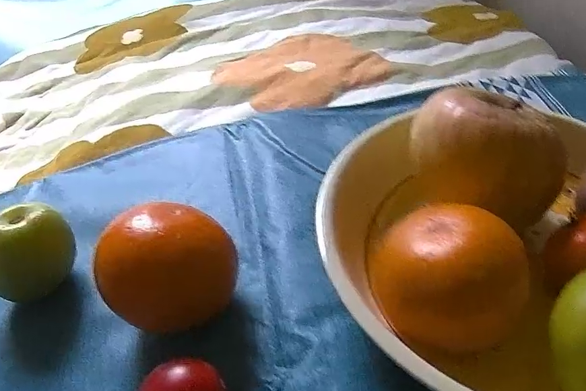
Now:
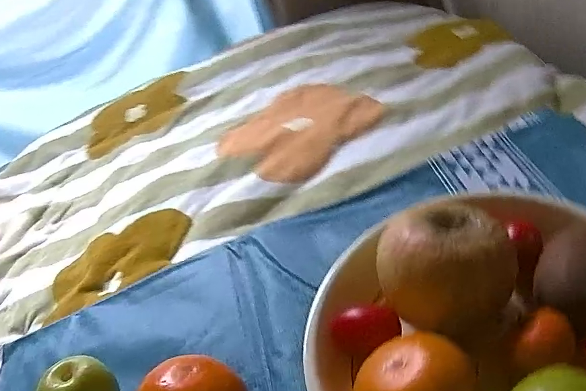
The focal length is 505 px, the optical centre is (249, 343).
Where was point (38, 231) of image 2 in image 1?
[9, 136]
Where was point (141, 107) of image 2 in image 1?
[138, 31]
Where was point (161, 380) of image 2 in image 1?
[133, 221]
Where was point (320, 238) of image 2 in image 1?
[332, 131]
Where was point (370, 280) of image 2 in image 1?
[393, 164]
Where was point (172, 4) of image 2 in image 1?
out of view
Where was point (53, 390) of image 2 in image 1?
out of view
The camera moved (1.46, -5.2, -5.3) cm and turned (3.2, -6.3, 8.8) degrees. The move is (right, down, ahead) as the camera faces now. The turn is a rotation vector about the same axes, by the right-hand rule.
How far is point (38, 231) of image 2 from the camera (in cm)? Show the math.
Match in image 1: (9, 136)
Lens distortion: too large to triangulate
Depth ≈ 93.1 cm
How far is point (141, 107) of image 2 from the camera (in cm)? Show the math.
Match in image 1: (138, 31)
Lens distortion: too large to triangulate
Depth ≈ 105.7 cm
